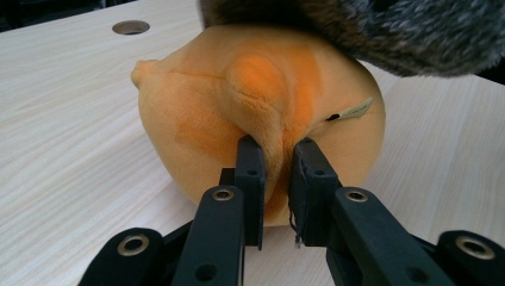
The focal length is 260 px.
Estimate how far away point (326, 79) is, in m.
0.096
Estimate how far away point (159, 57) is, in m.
0.314
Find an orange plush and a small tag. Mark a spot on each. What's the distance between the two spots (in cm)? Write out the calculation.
Orange plush: at (259, 80), depth ≈ 8.4 cm
Small tag: at (356, 110), depth ≈ 10.1 cm
Offset across the image ≈ 3.9 cm
Depth offset = 10.1 − 8.4 = 1.7 cm
Distance = √(offset across the image² + depth offset²) = √(3.9² + 1.7²) = 4.3 cm
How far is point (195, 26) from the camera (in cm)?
38.5
